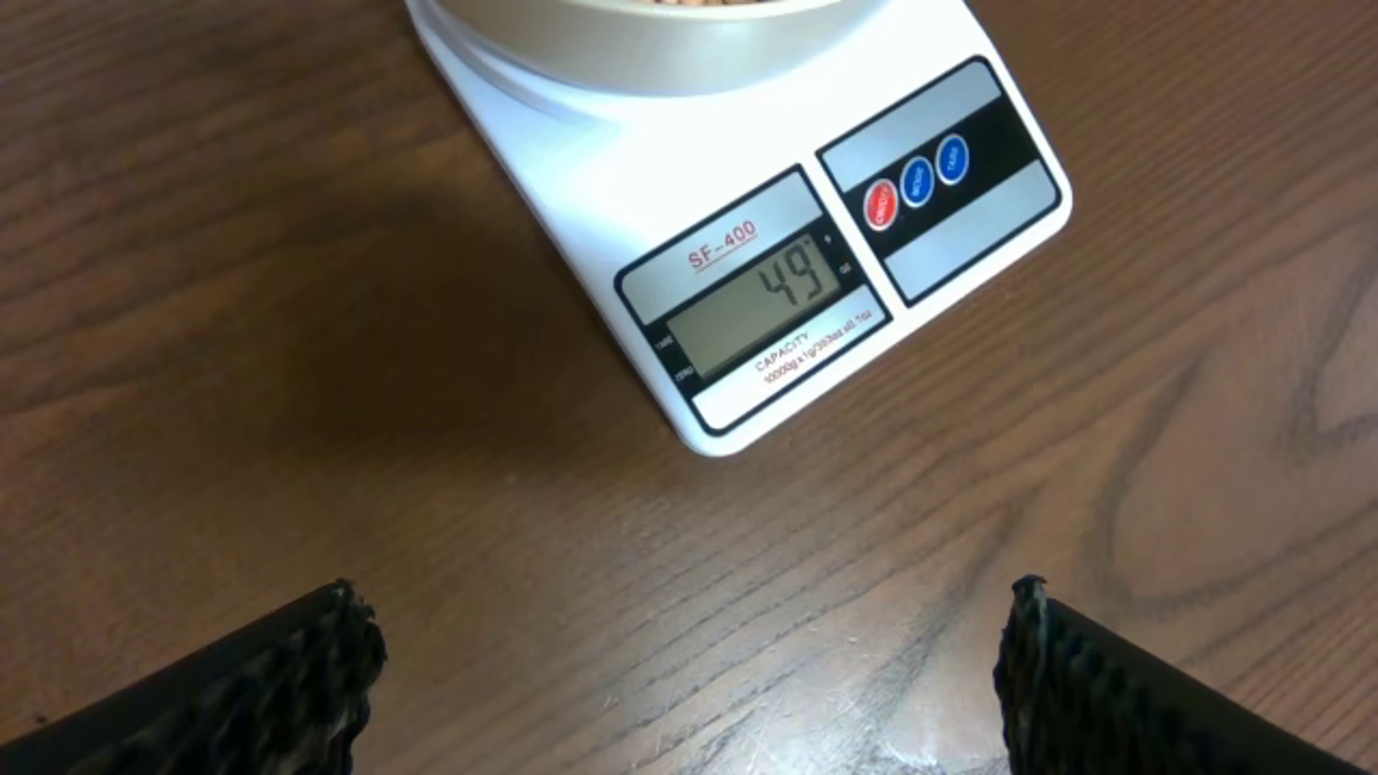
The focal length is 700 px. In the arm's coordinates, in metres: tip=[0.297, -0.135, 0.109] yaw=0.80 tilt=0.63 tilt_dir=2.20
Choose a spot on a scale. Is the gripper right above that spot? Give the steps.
Scale: pixel (752, 237)
Spot straight below the gripper: (643, 564)
Error right in the picture ≈ 0.028 m
Error up in the picture ≈ 0.094 m
Picture right, in the arm's axes = (cos(yaw), sin(yaw)) = (cos(0.80), sin(0.80)) = (0.697, 0.717)
Picture up, in the arm's axes = (-sin(yaw), cos(yaw)) = (-0.717, 0.697)
Move = error right * picture right + error up * picture up = 0.028 * (0.697, 0.717) + 0.094 * (-0.717, 0.697) = (-0.048, 0.086) m
Goal = tip + move = (0.297, -0.135) + (-0.048, 0.086) = (0.249, -0.049) m
Distance to move = sqrt((-0.048)^2 + 0.086^2) = 0.098 m
Lined up (within 0.02 m)? 0.098 >= 0.02, so no
